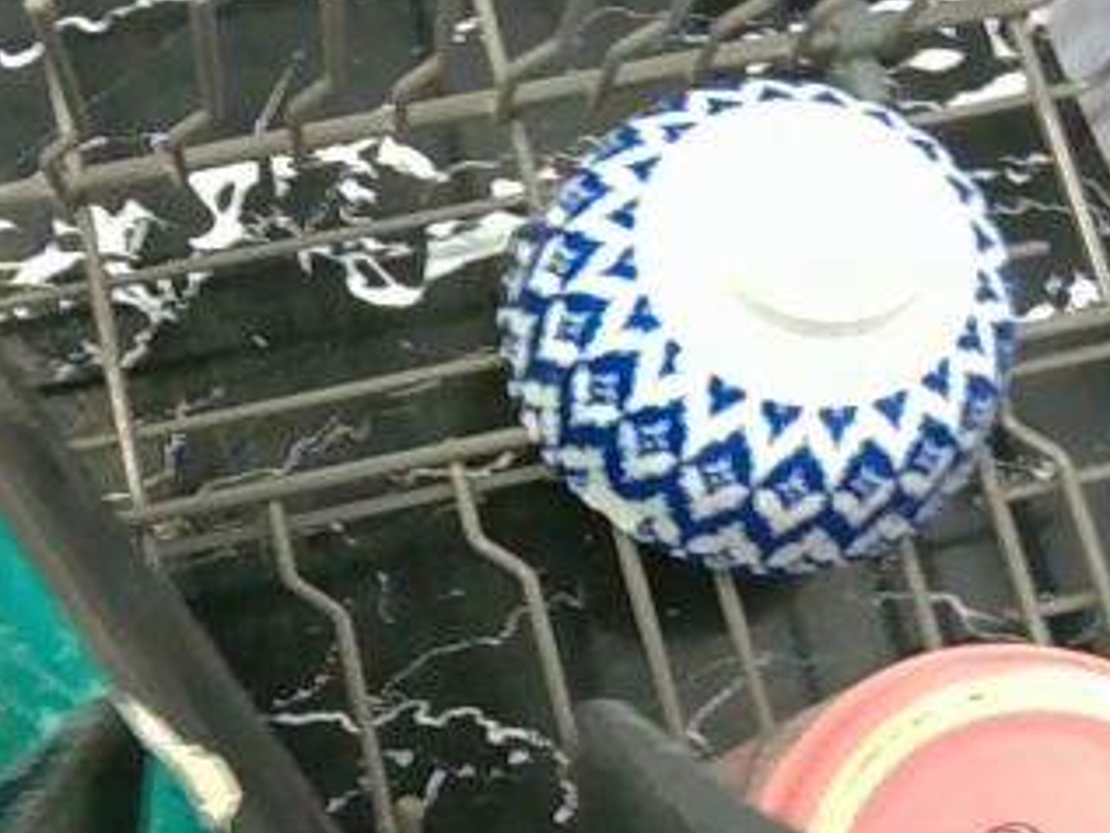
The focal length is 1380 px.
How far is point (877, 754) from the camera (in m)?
0.189
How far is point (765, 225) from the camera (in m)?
0.272
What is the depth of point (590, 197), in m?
0.294
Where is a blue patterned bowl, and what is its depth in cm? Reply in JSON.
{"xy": [754, 309], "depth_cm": 27.0}
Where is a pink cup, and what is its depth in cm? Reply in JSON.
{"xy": [1041, 792], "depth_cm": 18.9}
